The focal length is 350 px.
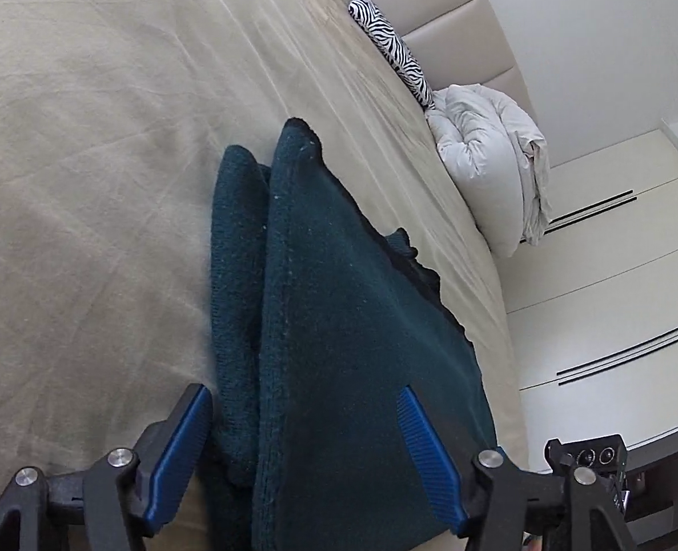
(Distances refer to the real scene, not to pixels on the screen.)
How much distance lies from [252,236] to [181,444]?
0.346 ft

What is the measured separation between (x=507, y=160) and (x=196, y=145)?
131.1 centimetres

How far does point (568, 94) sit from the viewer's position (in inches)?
70.86

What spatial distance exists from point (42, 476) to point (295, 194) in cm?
17.9

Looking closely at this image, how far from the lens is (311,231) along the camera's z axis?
0.20 metres

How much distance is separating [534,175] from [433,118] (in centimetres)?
50.8

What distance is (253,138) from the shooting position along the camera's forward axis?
0.21 metres

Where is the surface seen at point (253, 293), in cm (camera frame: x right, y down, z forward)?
(-3.7, 0.8, 15.2)

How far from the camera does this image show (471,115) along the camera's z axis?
1264 mm

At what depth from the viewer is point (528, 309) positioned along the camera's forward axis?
2.16 meters

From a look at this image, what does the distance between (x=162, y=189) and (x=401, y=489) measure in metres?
0.23

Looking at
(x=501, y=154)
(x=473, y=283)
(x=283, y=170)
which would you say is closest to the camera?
(x=283, y=170)

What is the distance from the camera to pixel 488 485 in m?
0.07

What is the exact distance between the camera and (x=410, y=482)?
0.21m

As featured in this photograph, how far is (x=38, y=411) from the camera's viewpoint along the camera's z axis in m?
0.07

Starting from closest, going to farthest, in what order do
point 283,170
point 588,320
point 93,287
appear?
point 93,287 → point 283,170 → point 588,320

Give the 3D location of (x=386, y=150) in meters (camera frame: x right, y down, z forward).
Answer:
(0.079, -0.200, 0.536)

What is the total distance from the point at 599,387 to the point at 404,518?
205.5 centimetres

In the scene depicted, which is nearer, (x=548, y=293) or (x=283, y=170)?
(x=283, y=170)

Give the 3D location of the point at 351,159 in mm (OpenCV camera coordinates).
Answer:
(15, -124, 365)

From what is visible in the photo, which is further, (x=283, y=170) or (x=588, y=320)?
(x=588, y=320)

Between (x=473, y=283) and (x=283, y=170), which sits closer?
(x=283, y=170)

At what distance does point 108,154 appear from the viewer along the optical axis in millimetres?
115
